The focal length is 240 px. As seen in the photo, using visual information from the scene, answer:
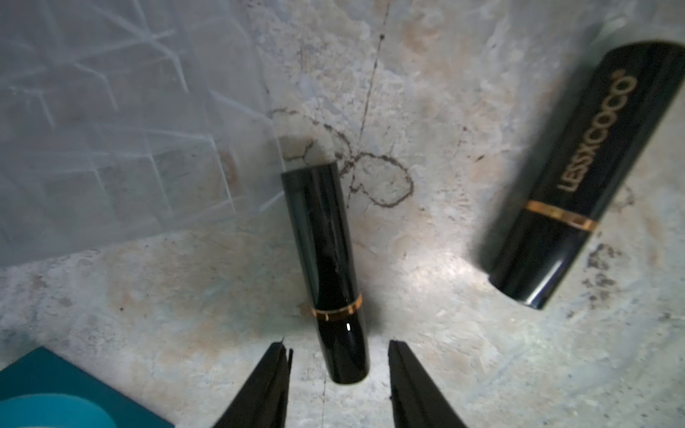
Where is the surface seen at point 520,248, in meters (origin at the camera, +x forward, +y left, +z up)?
(0.085, -0.064, -0.010)

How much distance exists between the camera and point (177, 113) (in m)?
0.088

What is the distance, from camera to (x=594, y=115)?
74 millimetres

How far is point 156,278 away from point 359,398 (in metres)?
0.108

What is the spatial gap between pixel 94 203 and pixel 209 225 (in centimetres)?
4.7

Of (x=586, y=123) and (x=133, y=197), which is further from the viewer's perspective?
(x=133, y=197)

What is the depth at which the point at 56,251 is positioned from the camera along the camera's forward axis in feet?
0.339

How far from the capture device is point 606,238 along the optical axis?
9.6 centimetres

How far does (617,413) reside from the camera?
0.379ft

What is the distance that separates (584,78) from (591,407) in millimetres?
139

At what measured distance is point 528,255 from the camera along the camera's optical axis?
3.27 inches

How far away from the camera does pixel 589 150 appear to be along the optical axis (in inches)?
2.93

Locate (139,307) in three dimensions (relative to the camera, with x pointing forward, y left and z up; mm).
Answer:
(109, 90, -38)

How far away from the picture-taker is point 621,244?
9.6 centimetres

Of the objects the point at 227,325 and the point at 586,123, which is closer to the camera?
the point at 586,123

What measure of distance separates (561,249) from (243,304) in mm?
123

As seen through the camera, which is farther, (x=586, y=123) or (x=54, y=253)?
(x=54, y=253)

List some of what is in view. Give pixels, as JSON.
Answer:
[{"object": "clear organizer", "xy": [111, 129]}]
